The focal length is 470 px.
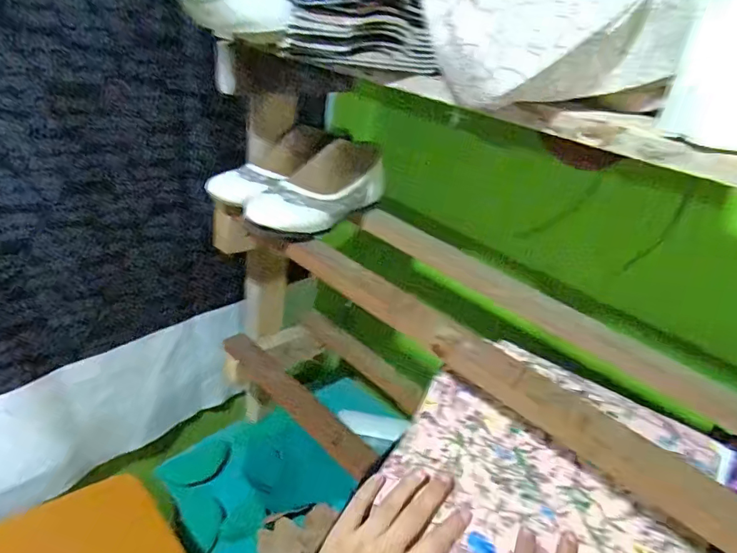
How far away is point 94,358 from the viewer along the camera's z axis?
685mm

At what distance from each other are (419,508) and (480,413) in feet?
0.421

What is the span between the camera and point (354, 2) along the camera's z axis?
389mm

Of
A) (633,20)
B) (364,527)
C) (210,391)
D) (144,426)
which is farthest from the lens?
(210,391)

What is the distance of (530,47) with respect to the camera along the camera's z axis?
28.8 cm

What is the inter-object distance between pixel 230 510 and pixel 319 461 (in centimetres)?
16.3

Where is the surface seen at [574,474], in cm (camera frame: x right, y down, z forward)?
(18.5, 18.0, 43.8)

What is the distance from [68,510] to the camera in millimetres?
599

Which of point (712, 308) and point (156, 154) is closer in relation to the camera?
point (156, 154)

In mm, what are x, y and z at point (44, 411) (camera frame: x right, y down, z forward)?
(-475, 198, 659)

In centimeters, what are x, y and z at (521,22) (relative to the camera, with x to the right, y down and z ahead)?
(8.9, -15.0, 28.3)

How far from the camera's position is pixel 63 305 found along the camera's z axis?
610 mm

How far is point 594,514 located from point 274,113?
571mm

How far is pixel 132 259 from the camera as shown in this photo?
65.7cm

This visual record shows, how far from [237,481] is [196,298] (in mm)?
324

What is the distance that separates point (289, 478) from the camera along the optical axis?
0.798m

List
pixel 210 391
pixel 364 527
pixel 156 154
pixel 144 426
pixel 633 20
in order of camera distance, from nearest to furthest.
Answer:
1. pixel 633 20
2. pixel 364 527
3. pixel 156 154
4. pixel 144 426
5. pixel 210 391

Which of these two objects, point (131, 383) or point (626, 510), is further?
point (131, 383)

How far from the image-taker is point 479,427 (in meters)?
0.473

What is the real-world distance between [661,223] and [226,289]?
688 mm

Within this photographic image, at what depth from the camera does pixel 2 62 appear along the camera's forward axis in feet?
1.514

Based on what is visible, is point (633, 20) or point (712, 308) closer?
point (633, 20)

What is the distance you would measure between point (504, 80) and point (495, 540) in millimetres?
347
